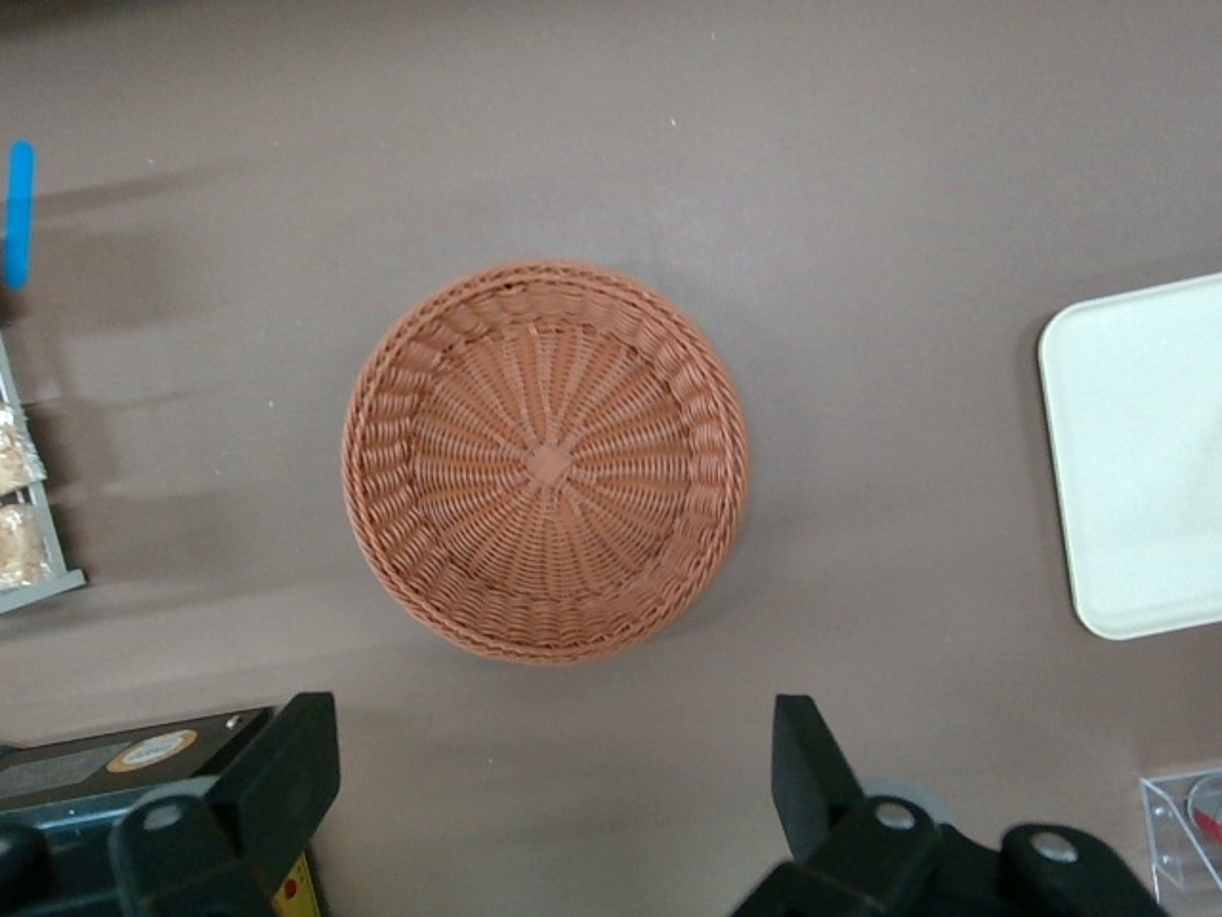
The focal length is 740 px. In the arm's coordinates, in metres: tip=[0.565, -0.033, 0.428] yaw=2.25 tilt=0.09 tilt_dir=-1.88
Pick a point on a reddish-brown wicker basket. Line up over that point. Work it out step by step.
Reddish-brown wicker basket: at (545, 459)
Where the gripper would land: (624, 486)
Error right in the image ~ -0.061 m
Error up in the image ~ 0.021 m
Image right, in the arm's axes = (cos(yaw), sin(yaw)) = (cos(2.25), sin(2.25)) = (-0.628, 0.778)
Image up, in the arm's axes = (-sin(yaw), cos(yaw)) = (-0.778, -0.628)
Move = error right * image right + error up * image up = -0.061 * (-0.628, 0.778) + 0.021 * (-0.778, -0.628) = (0.022, -0.061) m
New position = tip + move = (0.565, -0.033) + (0.022, -0.061) = (0.587, -0.094) m
Distance to move = sqrt(0.022**2 + (-0.061)**2) = 0.065 m
Lined up to begin with (within 0.02 m)? 0.065 >= 0.02, so no
